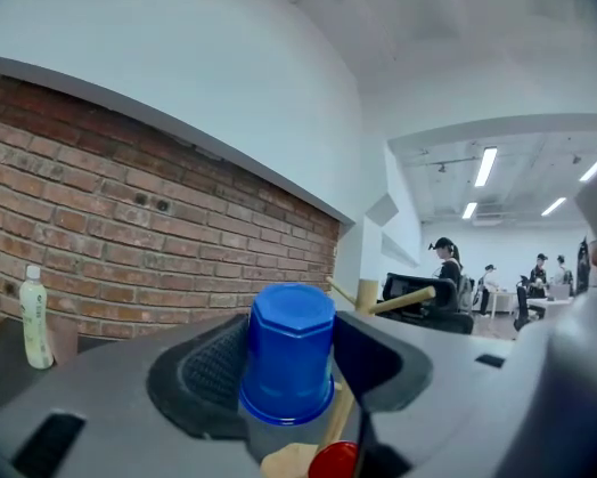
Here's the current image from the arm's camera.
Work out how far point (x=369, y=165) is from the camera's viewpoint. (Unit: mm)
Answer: 1161 mm
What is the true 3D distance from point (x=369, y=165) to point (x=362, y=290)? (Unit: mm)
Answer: 1244 mm
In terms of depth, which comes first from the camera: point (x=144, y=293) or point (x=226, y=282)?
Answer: point (x=144, y=293)
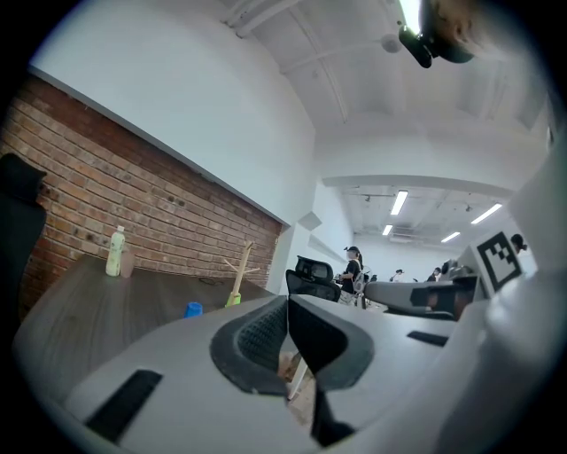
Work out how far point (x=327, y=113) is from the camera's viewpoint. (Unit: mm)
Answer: 1592 mm
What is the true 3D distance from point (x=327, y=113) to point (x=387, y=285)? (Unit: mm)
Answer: 2369 mm
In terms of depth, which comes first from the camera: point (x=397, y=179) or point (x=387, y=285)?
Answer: point (x=387, y=285)
